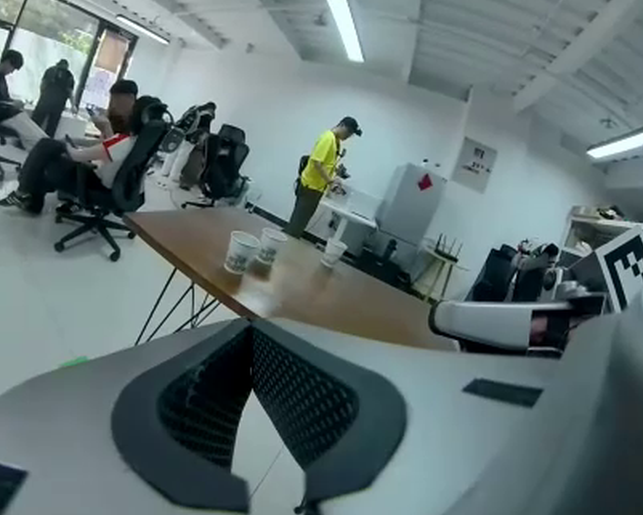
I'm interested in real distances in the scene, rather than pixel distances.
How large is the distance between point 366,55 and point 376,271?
304.5cm

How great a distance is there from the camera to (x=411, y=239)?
10.076 ft

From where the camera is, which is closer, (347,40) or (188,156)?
(347,40)

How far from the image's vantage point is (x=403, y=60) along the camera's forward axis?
108.20 inches

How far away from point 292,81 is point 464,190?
3.151 m

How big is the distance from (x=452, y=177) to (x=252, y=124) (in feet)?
10.720

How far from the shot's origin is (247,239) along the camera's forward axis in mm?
584

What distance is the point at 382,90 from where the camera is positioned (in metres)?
3.213

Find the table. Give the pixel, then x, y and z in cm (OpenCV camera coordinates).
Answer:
(361, 297), at (13.0, 13.0, 82.7)

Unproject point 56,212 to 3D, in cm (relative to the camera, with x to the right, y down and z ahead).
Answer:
(-204.5, -22.2, 118.3)

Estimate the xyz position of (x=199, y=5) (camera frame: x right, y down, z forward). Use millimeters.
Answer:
(-1622, -3775, 2085)

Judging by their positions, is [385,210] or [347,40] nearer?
[347,40]

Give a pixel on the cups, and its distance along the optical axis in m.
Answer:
(242,252), 0.565 m

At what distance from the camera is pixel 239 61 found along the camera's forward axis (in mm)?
3432

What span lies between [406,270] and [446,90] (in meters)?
2.661

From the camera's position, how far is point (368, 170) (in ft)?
11.501

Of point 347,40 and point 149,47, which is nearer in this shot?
point 347,40

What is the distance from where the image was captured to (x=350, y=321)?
65.7 cm

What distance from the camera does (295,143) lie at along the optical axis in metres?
3.599
